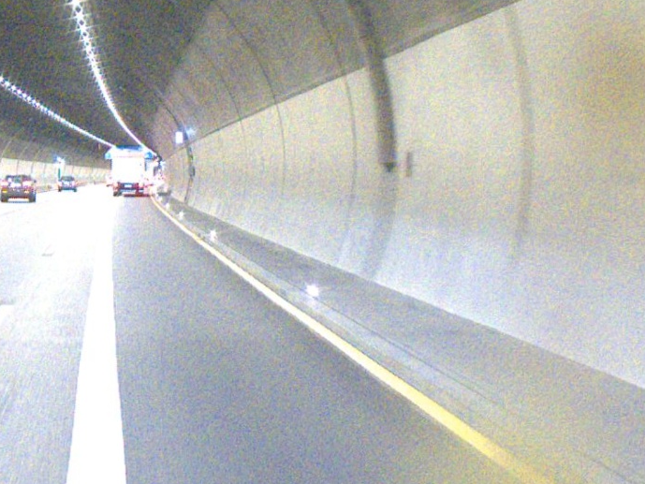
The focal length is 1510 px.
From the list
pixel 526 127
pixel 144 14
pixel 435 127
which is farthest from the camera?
pixel 144 14

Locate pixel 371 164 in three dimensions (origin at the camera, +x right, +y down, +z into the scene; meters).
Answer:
(0.72, -1.14, 23.35)

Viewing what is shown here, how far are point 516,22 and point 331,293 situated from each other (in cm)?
543

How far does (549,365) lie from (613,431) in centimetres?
273

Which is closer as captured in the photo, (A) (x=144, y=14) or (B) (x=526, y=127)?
(B) (x=526, y=127)

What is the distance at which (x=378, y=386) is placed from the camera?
11535mm

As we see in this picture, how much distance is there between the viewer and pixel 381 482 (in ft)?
25.9

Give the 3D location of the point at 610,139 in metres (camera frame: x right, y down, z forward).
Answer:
(2.30, -0.79, 12.54)

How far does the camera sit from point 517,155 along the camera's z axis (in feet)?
50.0

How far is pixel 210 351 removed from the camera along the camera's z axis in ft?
44.4

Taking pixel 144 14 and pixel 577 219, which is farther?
pixel 144 14

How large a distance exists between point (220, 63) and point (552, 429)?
1329 inches

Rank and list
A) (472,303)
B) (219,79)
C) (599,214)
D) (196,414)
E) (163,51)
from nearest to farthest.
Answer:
(196,414) → (599,214) → (472,303) → (219,79) → (163,51)

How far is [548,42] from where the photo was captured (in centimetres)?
1395

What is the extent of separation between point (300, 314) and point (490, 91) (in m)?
3.25

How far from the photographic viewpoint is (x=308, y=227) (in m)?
29.1

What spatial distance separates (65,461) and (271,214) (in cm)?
2789

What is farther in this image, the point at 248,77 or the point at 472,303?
the point at 248,77

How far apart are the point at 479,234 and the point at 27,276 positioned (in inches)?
350

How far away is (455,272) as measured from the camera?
1698 cm

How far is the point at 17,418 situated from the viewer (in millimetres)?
9724

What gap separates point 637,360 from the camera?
11140 millimetres

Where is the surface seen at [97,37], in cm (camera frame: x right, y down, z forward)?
(-1012, -882, 6759)
